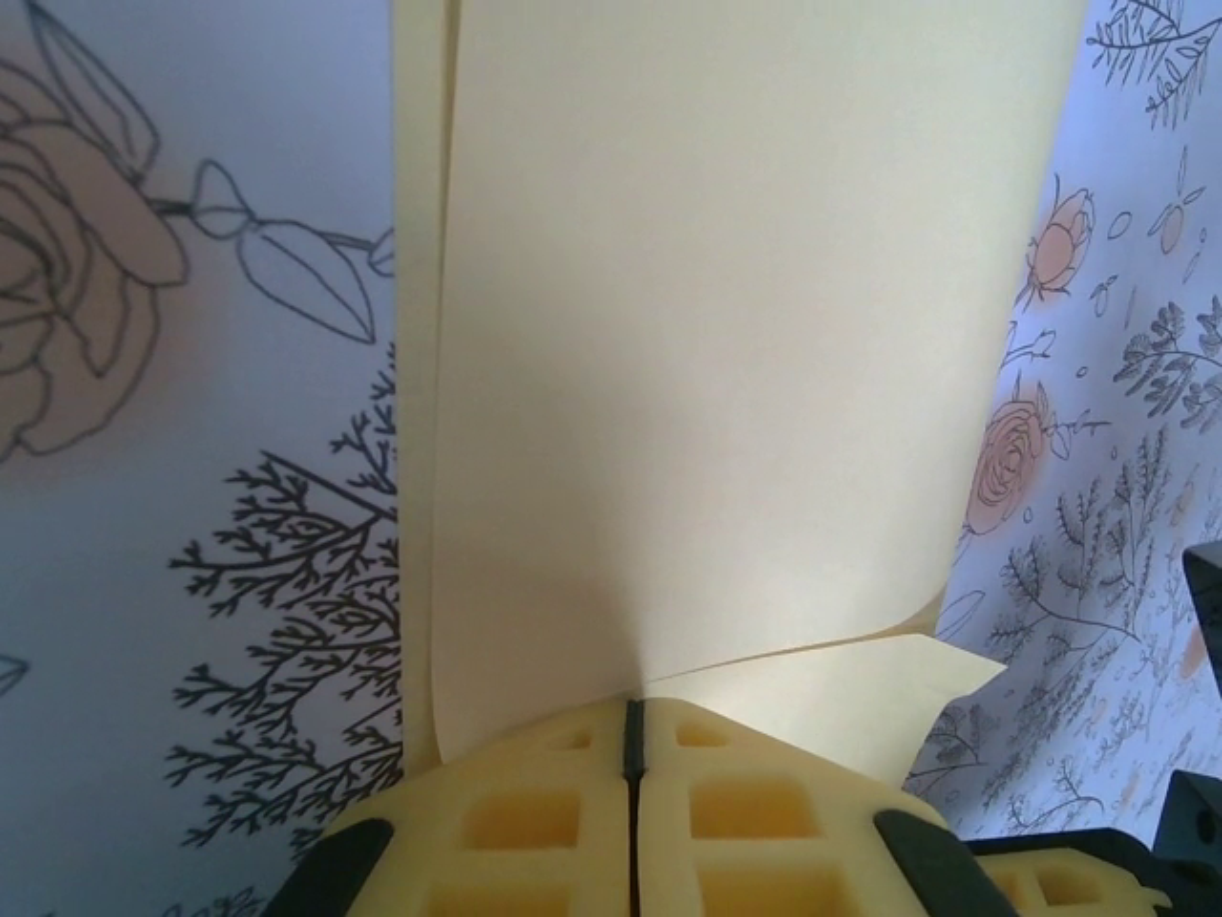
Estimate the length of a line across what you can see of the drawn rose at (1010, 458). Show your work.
Physical size ≈ 2.5 cm
Edges: (991, 530), (1026, 401)
Apparent size = sqrt((1026 - 991)^2 + (530 - 401)^2) = 134 px
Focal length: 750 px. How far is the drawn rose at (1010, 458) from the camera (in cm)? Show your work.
Distance from the camera = focal length * physical size / apparent size = 750 * 2.5 / 134 = 14.0 cm
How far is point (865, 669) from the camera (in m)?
0.13
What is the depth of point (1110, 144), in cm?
12.4
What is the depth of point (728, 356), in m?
0.09
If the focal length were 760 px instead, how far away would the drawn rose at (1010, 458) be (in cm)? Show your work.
Distance from the camera = focal length * physical size / apparent size = 760 * 2.5 / 134 = 14.2 cm
